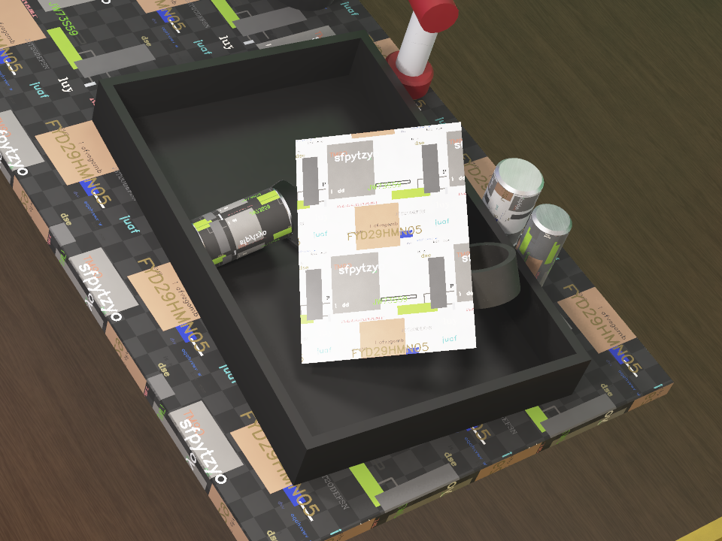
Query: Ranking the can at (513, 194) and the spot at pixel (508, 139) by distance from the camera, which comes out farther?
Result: The spot at pixel (508, 139)
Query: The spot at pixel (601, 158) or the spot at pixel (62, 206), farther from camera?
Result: The spot at pixel (601, 158)
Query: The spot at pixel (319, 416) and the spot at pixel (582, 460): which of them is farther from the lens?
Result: The spot at pixel (582, 460)
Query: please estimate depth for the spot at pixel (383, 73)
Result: Around 7.6 feet
